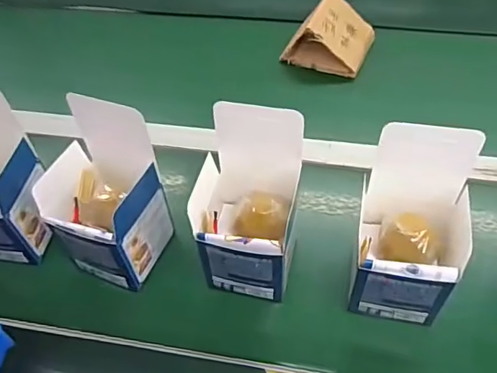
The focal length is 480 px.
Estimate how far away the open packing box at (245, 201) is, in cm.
45.2
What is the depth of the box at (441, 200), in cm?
42.7
